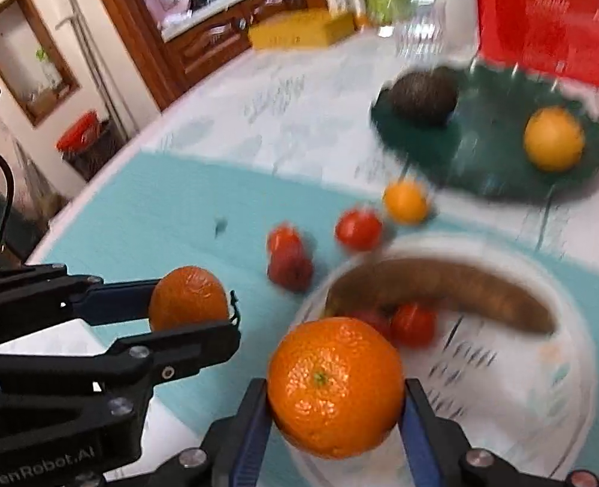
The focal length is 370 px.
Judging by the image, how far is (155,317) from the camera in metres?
0.147

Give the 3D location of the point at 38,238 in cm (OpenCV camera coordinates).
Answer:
(-116.1, -6.7, 132.9)

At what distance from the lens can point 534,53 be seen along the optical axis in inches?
14.33

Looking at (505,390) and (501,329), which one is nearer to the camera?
(505,390)

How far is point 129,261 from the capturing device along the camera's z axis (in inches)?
13.66

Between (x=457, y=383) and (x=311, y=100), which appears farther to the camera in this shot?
(x=311, y=100)

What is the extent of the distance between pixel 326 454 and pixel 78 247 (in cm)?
42.3

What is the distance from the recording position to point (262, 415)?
0.100m

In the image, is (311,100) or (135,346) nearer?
(135,346)

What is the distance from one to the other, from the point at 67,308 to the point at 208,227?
207 mm

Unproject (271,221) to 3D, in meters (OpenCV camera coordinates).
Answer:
(-0.024, -0.019, 0.317)

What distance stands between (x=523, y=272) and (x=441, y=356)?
8.7 centimetres

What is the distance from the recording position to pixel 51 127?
4.233ft

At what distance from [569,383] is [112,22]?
1.503 m

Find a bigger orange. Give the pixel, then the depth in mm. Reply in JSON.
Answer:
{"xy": [335, 385], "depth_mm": 99}

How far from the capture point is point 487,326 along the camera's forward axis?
0.203 m

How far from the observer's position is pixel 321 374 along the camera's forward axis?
4.02 inches

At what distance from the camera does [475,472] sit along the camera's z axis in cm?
6.3
